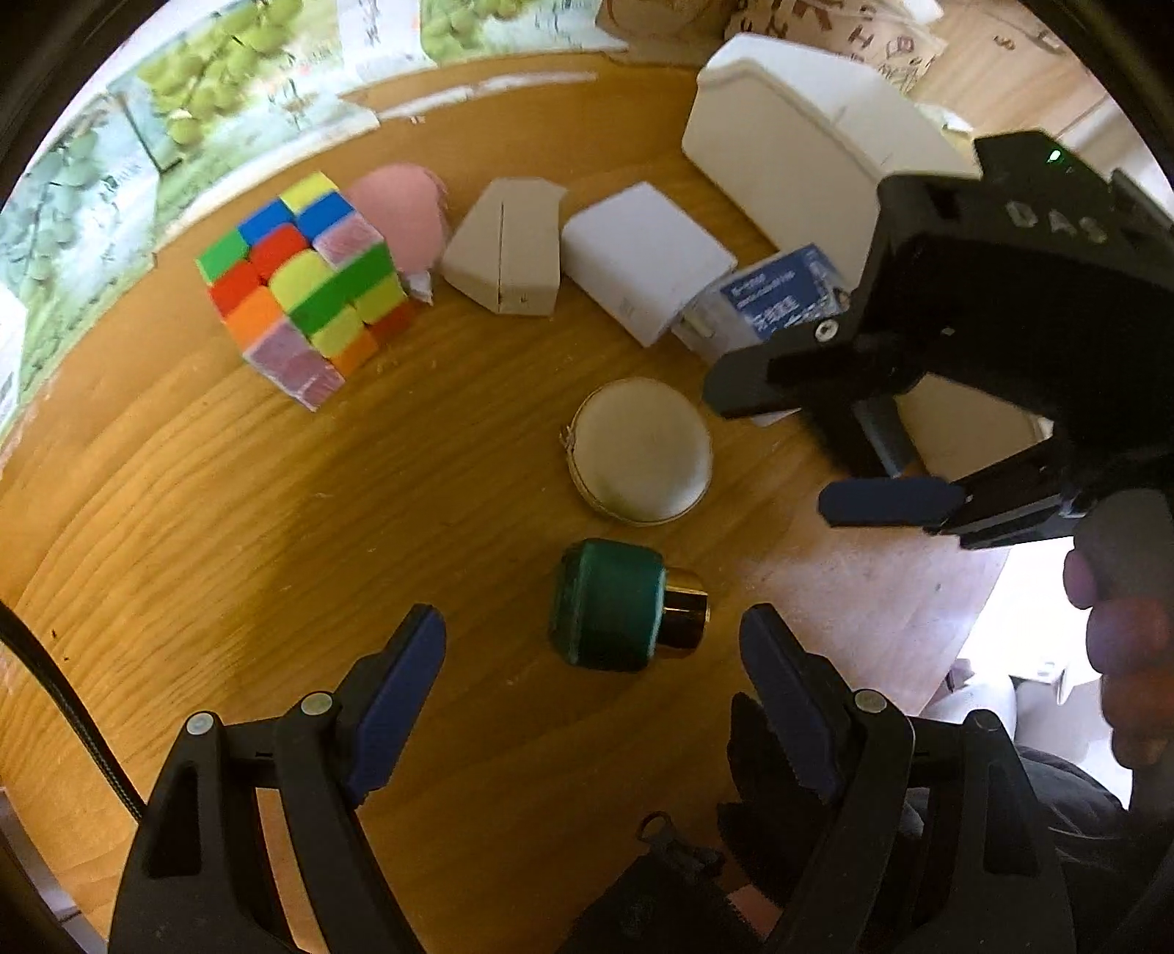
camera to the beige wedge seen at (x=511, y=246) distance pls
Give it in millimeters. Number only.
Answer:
148
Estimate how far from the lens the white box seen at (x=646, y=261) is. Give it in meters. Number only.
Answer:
0.152
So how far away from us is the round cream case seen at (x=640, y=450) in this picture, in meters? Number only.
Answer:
0.153
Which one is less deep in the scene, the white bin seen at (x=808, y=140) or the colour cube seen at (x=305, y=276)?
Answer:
colour cube
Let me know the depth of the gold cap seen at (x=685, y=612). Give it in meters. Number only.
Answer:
0.129
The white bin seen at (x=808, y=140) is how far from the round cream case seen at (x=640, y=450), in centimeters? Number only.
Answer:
16.6
